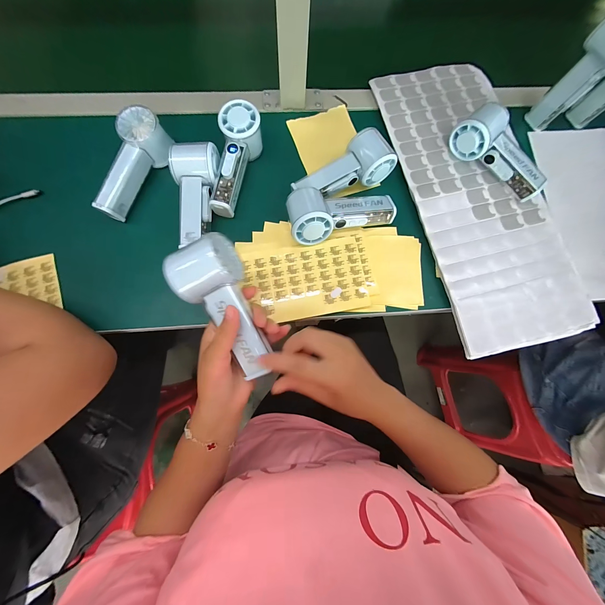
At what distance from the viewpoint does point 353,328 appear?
0.53 m

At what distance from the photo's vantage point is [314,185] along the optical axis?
37.9 cm

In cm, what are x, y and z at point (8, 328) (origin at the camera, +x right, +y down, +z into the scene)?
(-31.1, 2.8, 27.6)

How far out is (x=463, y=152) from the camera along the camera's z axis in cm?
40.5

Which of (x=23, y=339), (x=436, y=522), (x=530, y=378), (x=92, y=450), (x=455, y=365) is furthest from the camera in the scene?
(x=455, y=365)

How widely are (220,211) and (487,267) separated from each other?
397mm

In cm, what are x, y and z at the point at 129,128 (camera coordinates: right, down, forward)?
(-23.7, -23.8, 35.7)

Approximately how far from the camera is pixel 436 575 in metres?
0.19

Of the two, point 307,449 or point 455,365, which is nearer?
point 307,449

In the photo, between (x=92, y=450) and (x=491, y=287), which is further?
(x=92, y=450)

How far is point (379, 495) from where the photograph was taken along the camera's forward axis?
0.25 m

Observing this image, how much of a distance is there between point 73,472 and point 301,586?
0.45m

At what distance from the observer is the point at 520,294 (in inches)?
14.91

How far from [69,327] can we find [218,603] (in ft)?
1.04

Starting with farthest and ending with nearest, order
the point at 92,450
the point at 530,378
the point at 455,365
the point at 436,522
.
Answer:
the point at 455,365
the point at 530,378
the point at 92,450
the point at 436,522

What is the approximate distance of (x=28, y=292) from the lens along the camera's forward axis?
1.177ft

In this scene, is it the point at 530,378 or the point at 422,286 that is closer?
the point at 422,286

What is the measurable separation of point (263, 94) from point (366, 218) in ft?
0.95

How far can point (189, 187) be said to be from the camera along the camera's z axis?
14.33 inches

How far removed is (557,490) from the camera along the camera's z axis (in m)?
0.65

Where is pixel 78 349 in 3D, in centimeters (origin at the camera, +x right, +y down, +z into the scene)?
(-26.2, 5.6, 30.6)

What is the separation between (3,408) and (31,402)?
0.02m

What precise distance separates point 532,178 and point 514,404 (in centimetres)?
56.4
